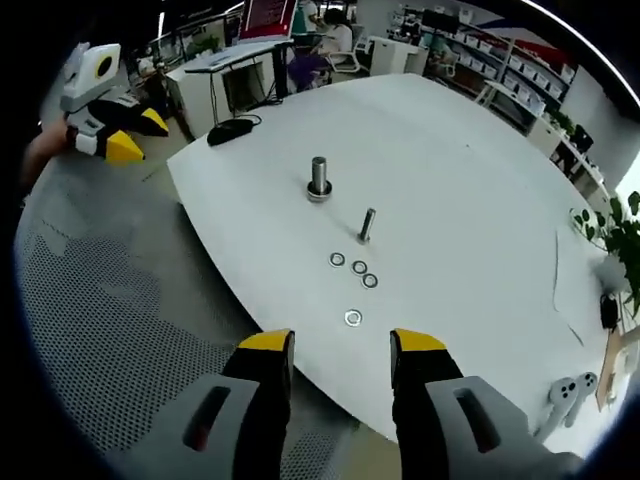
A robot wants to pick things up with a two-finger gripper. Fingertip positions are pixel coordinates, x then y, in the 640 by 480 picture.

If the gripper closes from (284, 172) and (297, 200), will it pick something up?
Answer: No

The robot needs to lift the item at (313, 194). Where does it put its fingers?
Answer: [[295, 180], [342, 177]]

